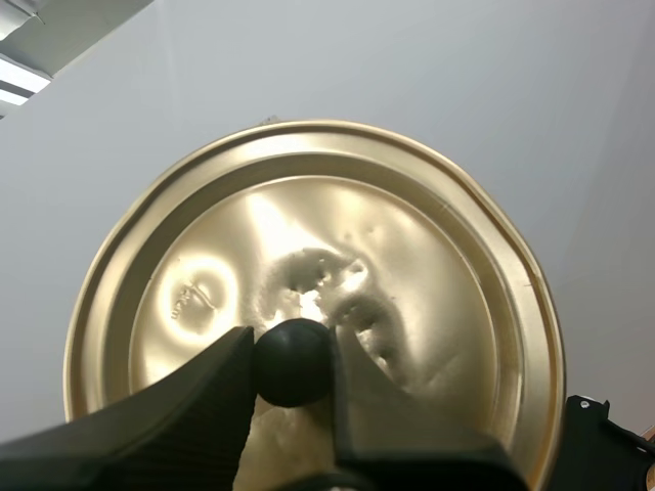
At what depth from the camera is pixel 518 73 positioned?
16.90 inches

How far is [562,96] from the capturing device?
442 mm

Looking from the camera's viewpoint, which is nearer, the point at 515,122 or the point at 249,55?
the point at 249,55

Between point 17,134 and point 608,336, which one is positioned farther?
point 608,336

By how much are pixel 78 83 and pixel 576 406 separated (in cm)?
54.6

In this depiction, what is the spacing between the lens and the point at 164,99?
391mm

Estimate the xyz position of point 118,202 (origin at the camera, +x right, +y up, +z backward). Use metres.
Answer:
(-0.222, 0.043, -0.405)

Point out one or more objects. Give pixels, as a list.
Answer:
- golden lid [308,247]

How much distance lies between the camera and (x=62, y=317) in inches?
16.50

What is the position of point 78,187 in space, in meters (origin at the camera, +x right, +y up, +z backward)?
(-0.259, 0.057, -0.398)

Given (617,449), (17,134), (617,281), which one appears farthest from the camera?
(617,281)

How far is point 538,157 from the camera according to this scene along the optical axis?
450mm

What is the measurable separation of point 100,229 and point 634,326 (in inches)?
25.77

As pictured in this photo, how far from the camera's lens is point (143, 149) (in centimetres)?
39.9

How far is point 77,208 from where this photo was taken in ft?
1.317

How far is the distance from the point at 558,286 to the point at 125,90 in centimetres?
53.0

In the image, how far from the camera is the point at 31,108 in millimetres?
378

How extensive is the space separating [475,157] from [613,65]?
192 millimetres
